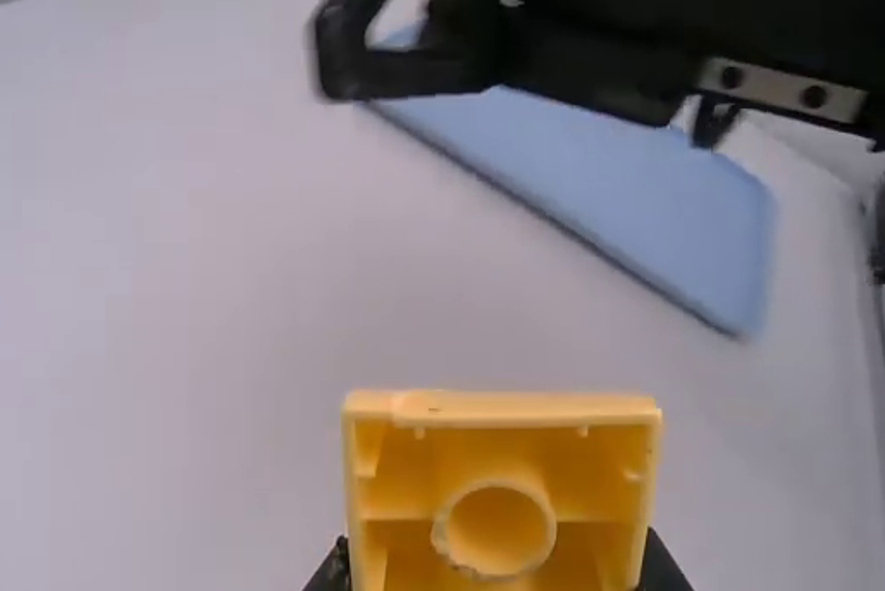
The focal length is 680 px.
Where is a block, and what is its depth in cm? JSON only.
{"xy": [500, 574], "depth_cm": 7.2}
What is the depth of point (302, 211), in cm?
41.1
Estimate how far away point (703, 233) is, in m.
0.585
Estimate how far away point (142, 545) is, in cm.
25.6
